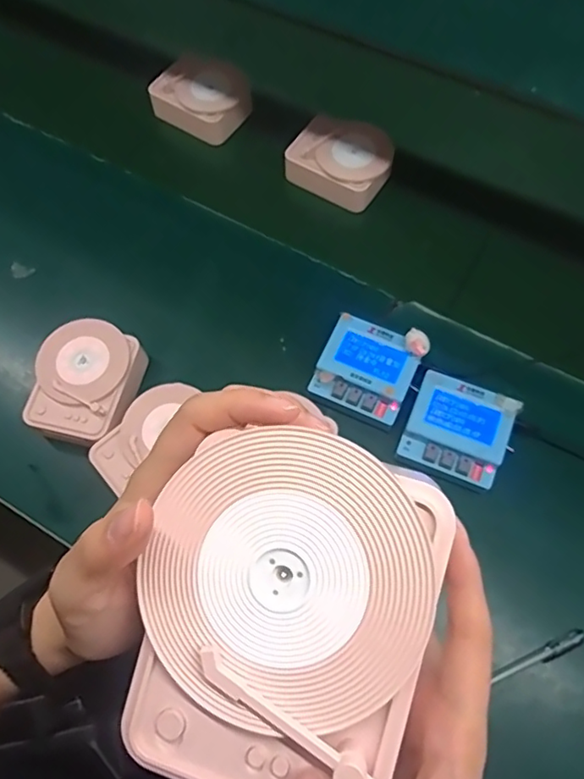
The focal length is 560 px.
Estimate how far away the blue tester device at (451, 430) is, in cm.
59.0
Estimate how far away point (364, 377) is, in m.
0.605
